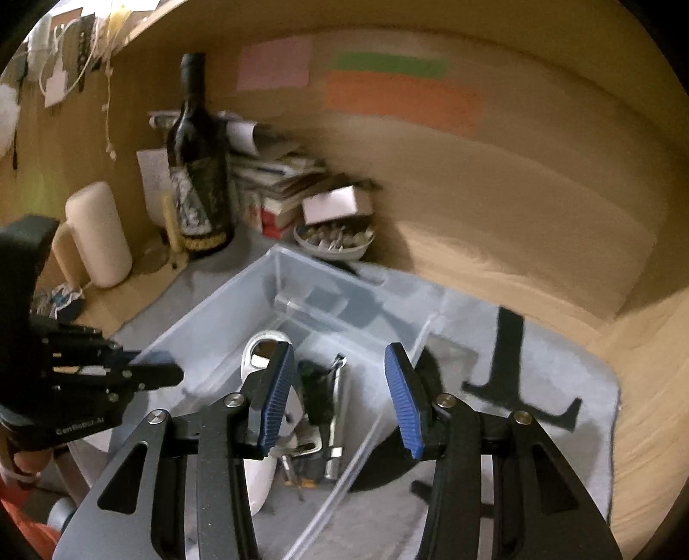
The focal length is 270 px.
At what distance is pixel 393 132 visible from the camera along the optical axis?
297mm

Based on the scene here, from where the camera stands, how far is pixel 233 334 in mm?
234

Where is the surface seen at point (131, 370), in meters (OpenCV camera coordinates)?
(-0.133, 0.055, 0.127)

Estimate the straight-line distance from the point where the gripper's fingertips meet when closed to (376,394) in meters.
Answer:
0.114

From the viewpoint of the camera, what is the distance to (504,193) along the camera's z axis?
0.267 meters

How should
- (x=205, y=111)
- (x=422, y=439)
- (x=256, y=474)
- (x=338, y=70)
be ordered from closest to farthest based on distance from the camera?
1. (x=422, y=439)
2. (x=256, y=474)
3. (x=205, y=111)
4. (x=338, y=70)

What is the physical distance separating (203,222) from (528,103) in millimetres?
409

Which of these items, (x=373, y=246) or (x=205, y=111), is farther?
(x=373, y=246)

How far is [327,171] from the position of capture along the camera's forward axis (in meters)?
0.370

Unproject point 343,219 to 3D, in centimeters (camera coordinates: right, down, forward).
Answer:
(0.8, -8.8, 34.7)

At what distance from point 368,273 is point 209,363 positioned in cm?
21.1

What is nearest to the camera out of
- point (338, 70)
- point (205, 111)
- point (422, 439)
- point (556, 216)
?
point (422, 439)

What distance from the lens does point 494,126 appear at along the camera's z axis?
9.02 inches

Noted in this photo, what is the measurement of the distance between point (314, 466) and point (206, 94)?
606 millimetres

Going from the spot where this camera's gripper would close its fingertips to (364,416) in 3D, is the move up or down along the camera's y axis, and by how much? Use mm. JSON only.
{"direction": "down", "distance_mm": 74}

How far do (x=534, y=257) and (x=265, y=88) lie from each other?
0.474 metres

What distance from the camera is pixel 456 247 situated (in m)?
0.340

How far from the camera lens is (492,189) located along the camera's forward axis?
10.76 inches

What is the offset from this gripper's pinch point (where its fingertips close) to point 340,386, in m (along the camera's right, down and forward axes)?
(0.001, 0.046, 0.078)

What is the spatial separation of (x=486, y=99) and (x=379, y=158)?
167 mm

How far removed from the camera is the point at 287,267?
25.4 cm

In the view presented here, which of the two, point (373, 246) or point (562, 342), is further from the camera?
point (373, 246)

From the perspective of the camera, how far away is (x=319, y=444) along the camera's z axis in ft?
0.530

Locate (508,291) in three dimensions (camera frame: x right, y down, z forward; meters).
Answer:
(0.247, 0.009, 0.328)

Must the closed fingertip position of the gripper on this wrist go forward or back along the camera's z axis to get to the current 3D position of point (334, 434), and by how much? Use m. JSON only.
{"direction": "forward", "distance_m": 0.042}

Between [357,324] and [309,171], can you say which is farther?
[309,171]

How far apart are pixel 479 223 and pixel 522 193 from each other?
0.237ft
